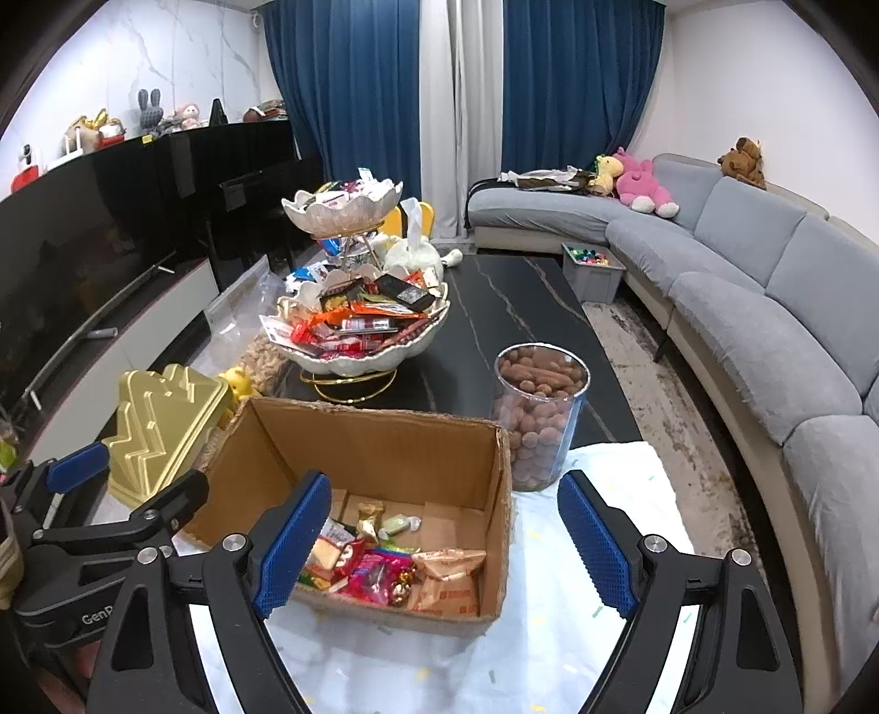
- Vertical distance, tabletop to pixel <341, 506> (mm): 15
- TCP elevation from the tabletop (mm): 233
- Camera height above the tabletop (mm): 344
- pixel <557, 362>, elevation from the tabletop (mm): 125
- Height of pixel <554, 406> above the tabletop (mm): 131
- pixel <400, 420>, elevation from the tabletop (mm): 148
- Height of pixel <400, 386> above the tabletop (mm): 0
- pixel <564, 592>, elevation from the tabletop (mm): 0
